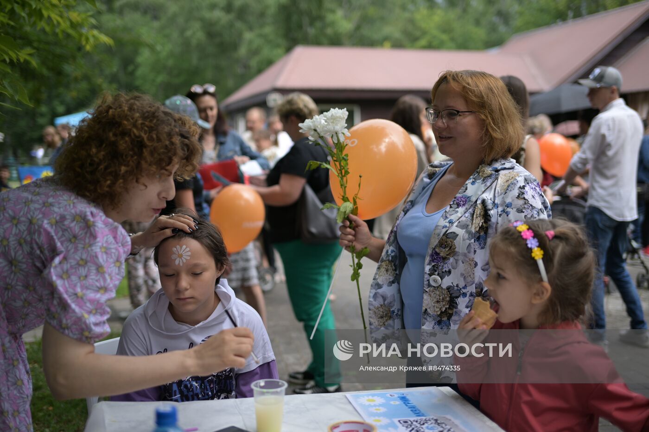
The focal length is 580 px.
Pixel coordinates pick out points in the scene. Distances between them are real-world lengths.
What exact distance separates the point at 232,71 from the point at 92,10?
1045 inches

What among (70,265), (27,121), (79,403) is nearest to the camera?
(70,265)

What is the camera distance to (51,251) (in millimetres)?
1521

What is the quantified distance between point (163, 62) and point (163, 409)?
106 ft

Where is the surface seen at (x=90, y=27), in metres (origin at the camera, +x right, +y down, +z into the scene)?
(-1.71, -1.38, 4.23)

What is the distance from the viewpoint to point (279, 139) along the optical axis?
9.02 meters

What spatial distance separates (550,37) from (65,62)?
20351 mm

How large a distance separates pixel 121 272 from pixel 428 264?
1.22 meters

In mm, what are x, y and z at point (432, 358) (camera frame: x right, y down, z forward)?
(441, 584, 2369)

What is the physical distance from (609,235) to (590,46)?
52.8ft

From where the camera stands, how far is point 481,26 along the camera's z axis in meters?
44.6

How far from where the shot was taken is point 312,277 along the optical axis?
4.07m

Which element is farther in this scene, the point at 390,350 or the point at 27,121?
the point at 27,121

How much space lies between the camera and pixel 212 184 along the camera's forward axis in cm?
469

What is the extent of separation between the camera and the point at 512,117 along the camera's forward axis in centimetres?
234

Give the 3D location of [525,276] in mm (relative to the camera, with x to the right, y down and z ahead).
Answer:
(638, 191, 1833)

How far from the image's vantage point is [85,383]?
57.1 inches

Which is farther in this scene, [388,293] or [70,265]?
[388,293]

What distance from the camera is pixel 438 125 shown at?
2.39m

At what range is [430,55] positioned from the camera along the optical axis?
2044cm

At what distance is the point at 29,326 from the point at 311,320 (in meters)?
2.61

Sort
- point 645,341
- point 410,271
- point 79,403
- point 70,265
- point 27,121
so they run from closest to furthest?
point 70,265, point 410,271, point 79,403, point 645,341, point 27,121

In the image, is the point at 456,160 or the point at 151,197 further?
the point at 456,160
